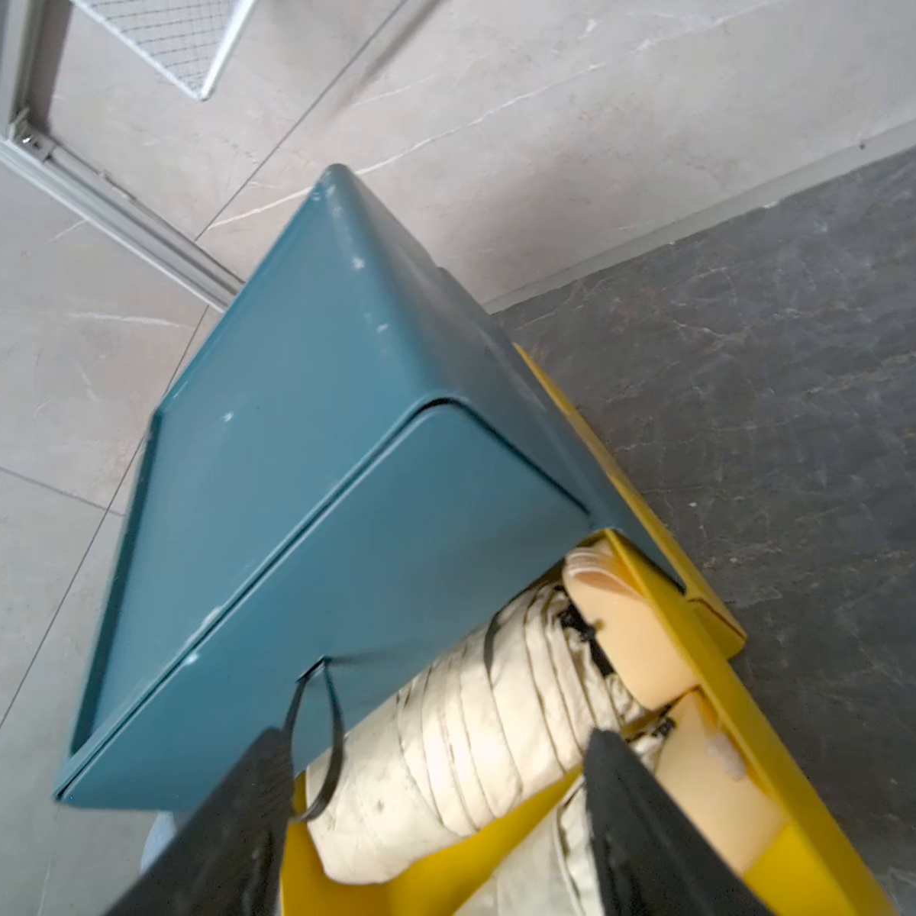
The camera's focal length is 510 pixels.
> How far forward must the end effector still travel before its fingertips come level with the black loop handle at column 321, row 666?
5.3 centimetres
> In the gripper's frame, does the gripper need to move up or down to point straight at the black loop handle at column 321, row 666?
down
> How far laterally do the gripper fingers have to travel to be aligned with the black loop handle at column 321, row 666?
3.9 centimetres to the left
